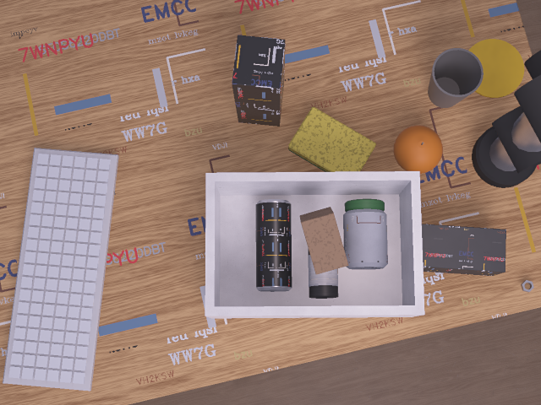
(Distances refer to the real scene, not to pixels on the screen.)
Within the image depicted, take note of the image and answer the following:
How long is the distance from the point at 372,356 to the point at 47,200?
115.5 centimetres

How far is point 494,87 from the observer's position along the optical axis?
133.6 cm

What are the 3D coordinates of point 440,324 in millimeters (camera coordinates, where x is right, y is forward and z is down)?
(256, 1282, 183)

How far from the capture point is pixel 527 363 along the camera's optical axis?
2195 mm

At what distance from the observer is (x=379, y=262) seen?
48.61 inches

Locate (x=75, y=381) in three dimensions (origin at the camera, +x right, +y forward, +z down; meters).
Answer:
(-0.287, 1.255, 0.264)

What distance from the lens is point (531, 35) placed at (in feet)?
7.665

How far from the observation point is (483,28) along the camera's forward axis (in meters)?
1.356

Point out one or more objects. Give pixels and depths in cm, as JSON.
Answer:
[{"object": "can", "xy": [273, 245], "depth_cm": 124.6}, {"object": "cup", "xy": [454, 77], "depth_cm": 133.0}]

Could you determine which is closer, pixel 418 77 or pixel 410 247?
pixel 410 247

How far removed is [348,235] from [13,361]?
52.9 cm

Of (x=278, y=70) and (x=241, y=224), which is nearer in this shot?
(x=278, y=70)

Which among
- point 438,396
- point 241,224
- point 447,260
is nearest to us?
point 447,260

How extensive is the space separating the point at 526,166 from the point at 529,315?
1160 millimetres

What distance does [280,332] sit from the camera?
1282 mm

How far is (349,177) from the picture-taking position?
3.927ft

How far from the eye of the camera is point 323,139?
4.271ft

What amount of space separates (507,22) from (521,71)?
84 millimetres
